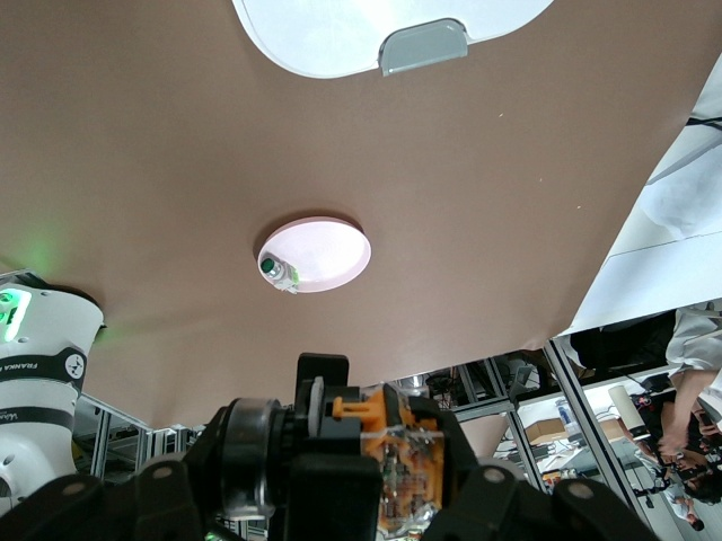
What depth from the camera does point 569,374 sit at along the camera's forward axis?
3.863 ft

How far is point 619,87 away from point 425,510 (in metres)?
0.63

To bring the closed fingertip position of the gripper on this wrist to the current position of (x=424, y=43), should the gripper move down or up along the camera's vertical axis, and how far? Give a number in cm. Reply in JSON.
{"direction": "up", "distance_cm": 22.7}

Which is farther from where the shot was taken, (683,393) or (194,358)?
(683,393)

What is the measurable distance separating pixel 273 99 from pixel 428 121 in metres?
0.19

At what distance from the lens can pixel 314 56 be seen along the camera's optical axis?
0.30 metres

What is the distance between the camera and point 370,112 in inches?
20.76

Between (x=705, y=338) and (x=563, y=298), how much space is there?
4.230ft

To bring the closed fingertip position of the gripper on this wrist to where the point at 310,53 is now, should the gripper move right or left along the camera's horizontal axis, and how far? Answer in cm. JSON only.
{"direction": "left", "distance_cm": 2.7}

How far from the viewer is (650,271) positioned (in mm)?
1026

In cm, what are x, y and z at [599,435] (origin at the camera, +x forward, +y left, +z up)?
(107.1, -58.1, -39.6)

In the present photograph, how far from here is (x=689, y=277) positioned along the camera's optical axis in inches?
43.18

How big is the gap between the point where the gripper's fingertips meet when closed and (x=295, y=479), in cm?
5.0

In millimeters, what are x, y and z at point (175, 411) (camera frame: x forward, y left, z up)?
(1133, 493, -357)

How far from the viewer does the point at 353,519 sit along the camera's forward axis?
0.12 m

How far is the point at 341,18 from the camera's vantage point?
0.29 meters

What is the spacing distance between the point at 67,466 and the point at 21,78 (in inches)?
19.47

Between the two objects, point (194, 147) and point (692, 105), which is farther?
point (692, 105)

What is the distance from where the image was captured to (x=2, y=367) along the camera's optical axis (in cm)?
59.0

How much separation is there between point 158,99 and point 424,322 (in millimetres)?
712

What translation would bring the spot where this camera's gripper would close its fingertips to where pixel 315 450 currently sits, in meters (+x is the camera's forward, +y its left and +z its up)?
(-0.042, 0.004, 0.013)

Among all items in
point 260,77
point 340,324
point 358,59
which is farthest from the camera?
point 340,324

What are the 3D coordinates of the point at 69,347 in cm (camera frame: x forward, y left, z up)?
(64.6, 44.0, -10.8)

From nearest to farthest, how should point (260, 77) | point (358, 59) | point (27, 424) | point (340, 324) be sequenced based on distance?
point (358, 59) → point (260, 77) → point (27, 424) → point (340, 324)

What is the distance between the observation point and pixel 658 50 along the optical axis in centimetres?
53.3

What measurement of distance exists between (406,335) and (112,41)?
0.80 metres

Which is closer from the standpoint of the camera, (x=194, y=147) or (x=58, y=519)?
(x=58, y=519)
